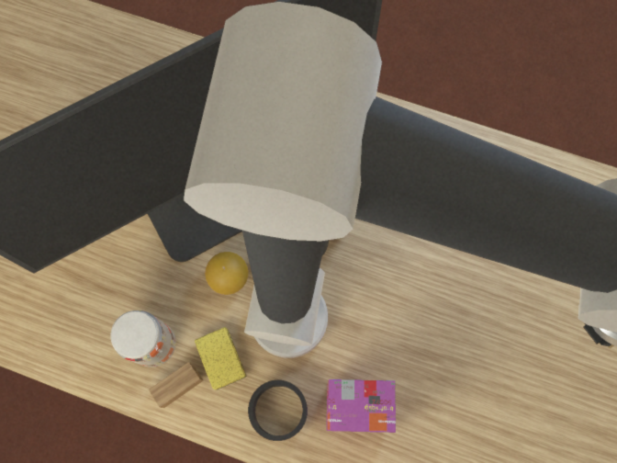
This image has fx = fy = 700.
Operator: Please report the distance between the lens and the box at (361, 405). Round it.
Robot: Around 97 cm
Operator: What's the camera depth reading for the sponge at (220, 358)? Round it.
Robot: Around 111 cm
Operator: What is the depth value of the surface at (156, 433)? Round it.
Robot: Around 186 cm
Operator: What's the z-distance of the block at (175, 385) from the camera? Round it.
Robot: Around 109 cm
Operator: If I'm looking through this camera, how far away is the surface at (199, 282)? Round it.
Robot: Around 118 cm
